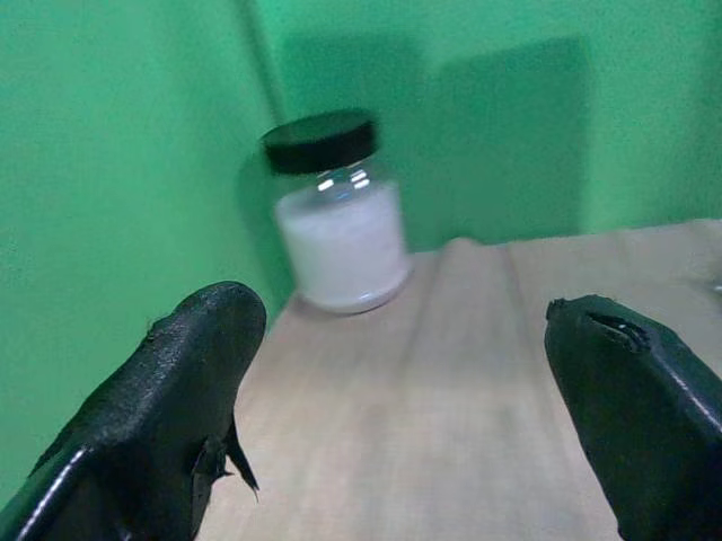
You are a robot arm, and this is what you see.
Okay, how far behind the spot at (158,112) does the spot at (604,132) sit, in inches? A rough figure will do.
Close to 3in.
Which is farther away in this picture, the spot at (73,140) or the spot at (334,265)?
Farther: the spot at (334,265)
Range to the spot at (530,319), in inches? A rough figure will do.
Its depth is about 14in.
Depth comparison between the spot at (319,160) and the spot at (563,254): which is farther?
Looks like the spot at (563,254).
